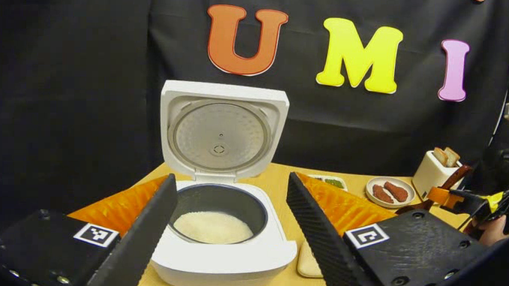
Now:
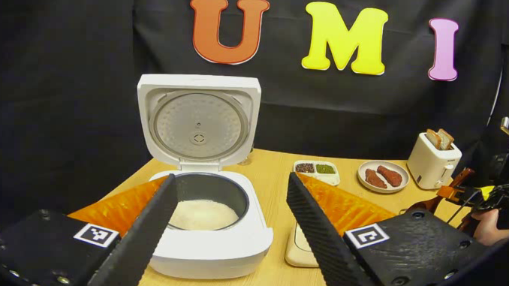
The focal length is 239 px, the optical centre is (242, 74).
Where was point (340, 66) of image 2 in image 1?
[353, 83]
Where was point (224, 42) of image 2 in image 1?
[239, 52]
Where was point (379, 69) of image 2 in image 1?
[391, 88]
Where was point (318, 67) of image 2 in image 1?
[332, 83]
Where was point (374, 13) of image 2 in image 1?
[390, 31]
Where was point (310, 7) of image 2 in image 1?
[328, 23]
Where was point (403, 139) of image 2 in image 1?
[410, 157]
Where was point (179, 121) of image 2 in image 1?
[201, 131]
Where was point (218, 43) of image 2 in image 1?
[233, 53]
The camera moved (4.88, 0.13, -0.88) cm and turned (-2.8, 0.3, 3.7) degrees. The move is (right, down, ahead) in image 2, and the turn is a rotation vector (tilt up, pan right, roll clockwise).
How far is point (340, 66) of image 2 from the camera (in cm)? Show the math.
Match in image 1: (353, 83)
Lens distortion: too large to triangulate
Depth ≈ 82.5 cm
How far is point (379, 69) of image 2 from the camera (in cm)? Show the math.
Match in image 1: (391, 88)
Lens distortion: too large to triangulate
Depth ≈ 79.7 cm
